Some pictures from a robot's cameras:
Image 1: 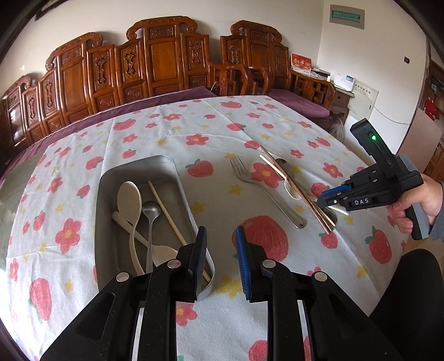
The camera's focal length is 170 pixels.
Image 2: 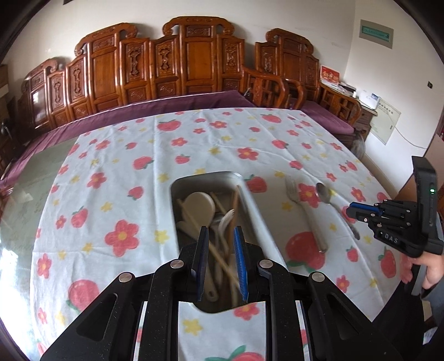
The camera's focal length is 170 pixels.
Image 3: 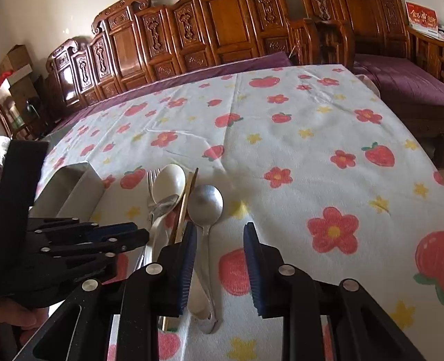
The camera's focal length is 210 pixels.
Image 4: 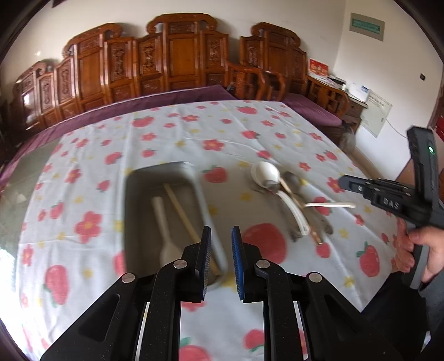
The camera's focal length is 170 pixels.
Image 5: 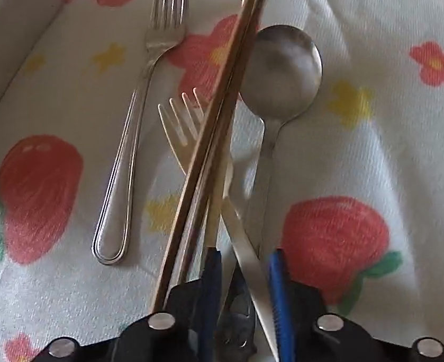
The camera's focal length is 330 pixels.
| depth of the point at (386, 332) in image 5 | 114 mm |
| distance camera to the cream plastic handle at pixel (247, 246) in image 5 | 132 mm |
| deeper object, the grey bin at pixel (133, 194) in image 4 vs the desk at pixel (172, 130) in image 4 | the desk |
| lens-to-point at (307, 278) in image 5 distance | 128 mm |
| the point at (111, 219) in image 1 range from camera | 212 mm |
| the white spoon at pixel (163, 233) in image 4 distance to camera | 249 mm |
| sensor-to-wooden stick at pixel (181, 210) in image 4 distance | 285 mm |
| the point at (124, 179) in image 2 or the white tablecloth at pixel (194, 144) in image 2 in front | the point at (124, 179) in image 2 |
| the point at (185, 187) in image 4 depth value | 320 mm |
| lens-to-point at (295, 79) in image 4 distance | 1248 mm |
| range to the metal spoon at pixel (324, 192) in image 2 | 338 mm |
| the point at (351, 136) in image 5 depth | 145 mm |
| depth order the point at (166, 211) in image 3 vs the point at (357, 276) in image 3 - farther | the point at (166, 211) in image 3 |
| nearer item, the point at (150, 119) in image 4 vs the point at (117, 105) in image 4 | the point at (150, 119) in image 4 |
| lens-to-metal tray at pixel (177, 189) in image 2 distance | 275 mm |
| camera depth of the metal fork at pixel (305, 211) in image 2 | 310 mm |
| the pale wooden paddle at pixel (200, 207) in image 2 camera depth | 272 mm |
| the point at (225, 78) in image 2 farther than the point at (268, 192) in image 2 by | 743 mm |
